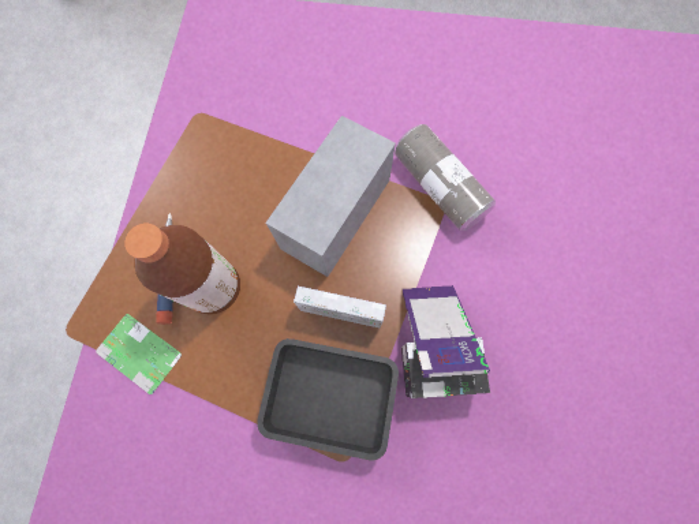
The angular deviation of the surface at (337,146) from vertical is 90 degrees.
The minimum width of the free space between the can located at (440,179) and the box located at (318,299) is 0.133 metres.
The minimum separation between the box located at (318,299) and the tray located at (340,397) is 0.034 metres.
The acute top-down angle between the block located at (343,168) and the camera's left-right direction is 59 degrees.
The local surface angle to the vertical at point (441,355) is 49 degrees.
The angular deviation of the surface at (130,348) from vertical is 90 degrees.
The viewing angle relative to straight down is 16 degrees.
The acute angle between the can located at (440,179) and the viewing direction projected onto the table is 33 degrees.
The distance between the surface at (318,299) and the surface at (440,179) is 0.199 metres.
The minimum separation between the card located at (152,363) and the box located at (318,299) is 0.144 metres.
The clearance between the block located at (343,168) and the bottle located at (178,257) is 0.058 metres.
